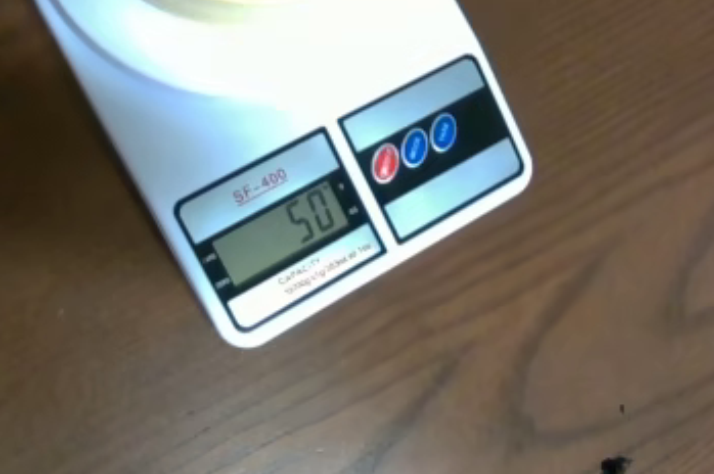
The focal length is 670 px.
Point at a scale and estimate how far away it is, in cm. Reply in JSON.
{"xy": [314, 135], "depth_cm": 25.5}
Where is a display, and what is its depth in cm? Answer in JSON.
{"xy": [305, 217], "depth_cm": 25.4}
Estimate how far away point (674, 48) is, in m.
0.320
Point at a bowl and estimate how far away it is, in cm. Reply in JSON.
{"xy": [205, 5], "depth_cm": 20.0}
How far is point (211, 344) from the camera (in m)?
0.262
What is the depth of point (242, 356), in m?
0.264
